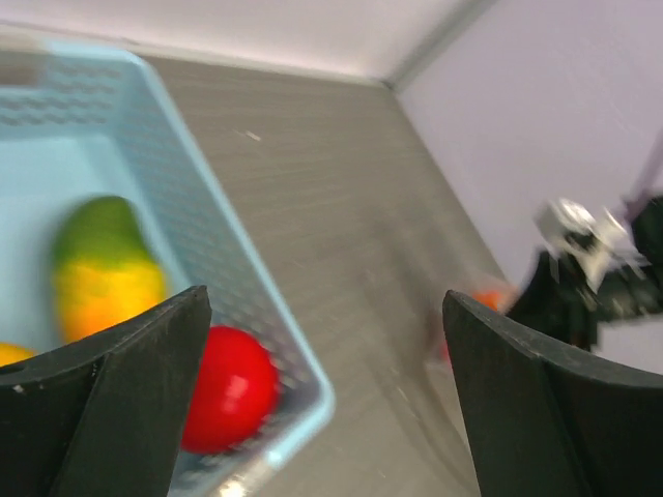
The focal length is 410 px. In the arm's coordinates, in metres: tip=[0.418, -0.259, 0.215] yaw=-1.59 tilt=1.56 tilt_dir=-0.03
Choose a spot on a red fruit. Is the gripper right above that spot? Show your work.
Red fruit: pixel (235, 393)
Where the gripper would land: (159, 418)
Offset right in the image ≈ 0.021 m
Offset up in the image ≈ 0.000 m
Image right, in the arm's axes = (cos(yaw), sin(yaw)) = (cos(-1.59), sin(-1.59)) = (-0.019, -1.000)
Image up, in the arm's axes = (-sin(yaw), cos(yaw)) = (1.000, -0.019)
Move = offset right × image right + offset up × image up = 0.021 × (-0.019, -1.000) + 0.000 × (1.000, -0.019) = (0.000, -0.021) m
New position = tip + move = (0.418, -0.259) + (0.000, -0.021) = (0.418, -0.280) m
Length of the move = √(0.000² + (-0.021)²) = 0.021 m
Lined up (within 0.02 m)? 0.021 ≥ 0.02, so no
